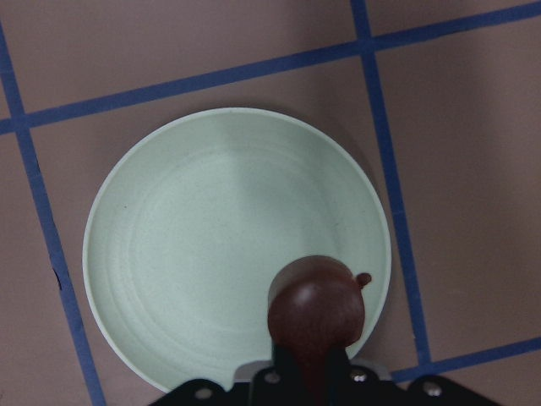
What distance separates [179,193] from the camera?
27.0 cm

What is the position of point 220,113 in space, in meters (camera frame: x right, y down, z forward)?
(-0.034, -0.055, 0.244)

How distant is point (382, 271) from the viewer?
0.854 feet

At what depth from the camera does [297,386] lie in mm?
113

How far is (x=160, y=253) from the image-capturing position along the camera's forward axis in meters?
0.274

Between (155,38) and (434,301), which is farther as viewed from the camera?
(434,301)

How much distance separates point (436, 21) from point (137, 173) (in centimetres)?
22.7

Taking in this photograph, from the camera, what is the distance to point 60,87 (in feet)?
0.867

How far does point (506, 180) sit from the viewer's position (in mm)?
281

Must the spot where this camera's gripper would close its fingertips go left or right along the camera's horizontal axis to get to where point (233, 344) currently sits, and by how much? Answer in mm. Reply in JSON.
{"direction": "left", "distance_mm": 41}

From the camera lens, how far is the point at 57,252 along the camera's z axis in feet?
0.903

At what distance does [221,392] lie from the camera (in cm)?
10.7

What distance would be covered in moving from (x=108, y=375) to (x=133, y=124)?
18.3 centimetres

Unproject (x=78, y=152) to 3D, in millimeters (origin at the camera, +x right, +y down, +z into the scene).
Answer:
(-135, -34, 269)

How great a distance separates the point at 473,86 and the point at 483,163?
5.5cm

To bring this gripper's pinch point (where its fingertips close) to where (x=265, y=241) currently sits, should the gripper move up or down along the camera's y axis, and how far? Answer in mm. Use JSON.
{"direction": "up", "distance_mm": 31}

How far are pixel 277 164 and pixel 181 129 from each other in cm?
6.8

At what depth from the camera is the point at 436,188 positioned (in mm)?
280

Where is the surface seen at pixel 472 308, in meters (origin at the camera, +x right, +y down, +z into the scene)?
(0.147, 0.079, 0.290)

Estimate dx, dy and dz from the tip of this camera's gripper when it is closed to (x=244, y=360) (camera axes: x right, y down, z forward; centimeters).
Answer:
(-3.3, 5.6, 12.2)

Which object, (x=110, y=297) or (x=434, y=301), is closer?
(x=110, y=297)

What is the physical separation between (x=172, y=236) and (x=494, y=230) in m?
0.233

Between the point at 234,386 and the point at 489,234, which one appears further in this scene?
the point at 489,234

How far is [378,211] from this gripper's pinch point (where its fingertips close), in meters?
0.121

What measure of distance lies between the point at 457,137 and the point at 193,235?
199mm
